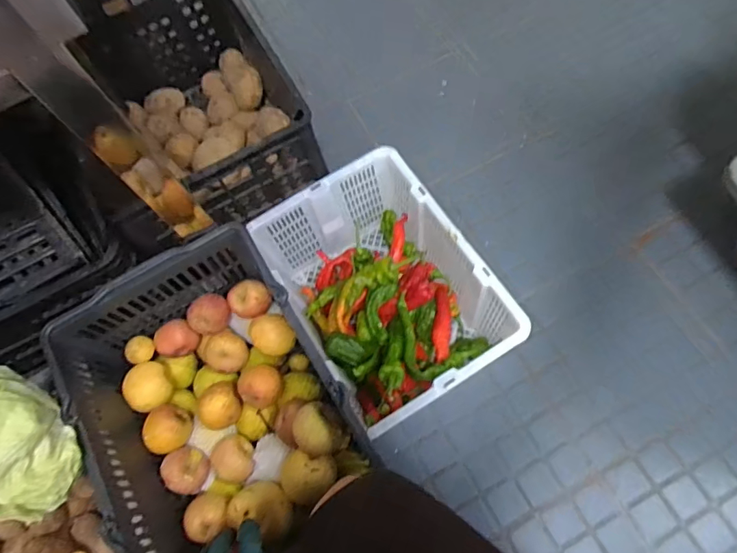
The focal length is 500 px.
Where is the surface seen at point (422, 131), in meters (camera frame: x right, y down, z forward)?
(0.116, -0.300, 1.041)

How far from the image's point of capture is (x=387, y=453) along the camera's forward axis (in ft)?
2.670

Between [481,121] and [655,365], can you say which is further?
[481,121]

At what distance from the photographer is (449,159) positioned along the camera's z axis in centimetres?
101.5

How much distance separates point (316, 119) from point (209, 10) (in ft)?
0.962

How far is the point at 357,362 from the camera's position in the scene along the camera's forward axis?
76.4 centimetres

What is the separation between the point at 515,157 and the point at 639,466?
62.8 centimetres

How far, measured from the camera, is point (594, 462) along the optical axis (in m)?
0.779

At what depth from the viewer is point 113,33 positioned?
1000 millimetres

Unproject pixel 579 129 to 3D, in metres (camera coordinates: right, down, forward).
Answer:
(0.451, -0.313, 1.049)

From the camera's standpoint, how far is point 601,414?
808 mm

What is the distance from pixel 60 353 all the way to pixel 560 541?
30.91 inches

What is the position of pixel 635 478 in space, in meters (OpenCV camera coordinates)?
(0.426, 0.322, 0.759)

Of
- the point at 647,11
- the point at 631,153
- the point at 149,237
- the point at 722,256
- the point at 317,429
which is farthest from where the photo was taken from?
the point at 647,11

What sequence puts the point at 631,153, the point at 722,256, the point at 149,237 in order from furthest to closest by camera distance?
the point at 631,153
the point at 722,256
the point at 149,237

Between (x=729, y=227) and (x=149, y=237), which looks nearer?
(x=149, y=237)

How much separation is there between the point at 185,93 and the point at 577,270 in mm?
915

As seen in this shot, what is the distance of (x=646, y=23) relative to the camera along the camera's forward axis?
1.155 metres

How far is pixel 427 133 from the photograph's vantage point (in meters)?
1.039

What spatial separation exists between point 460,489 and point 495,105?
78.0 cm

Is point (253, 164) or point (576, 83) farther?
point (576, 83)

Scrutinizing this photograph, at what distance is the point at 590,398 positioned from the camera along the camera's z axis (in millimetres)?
819

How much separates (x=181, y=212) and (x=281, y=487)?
51.0cm
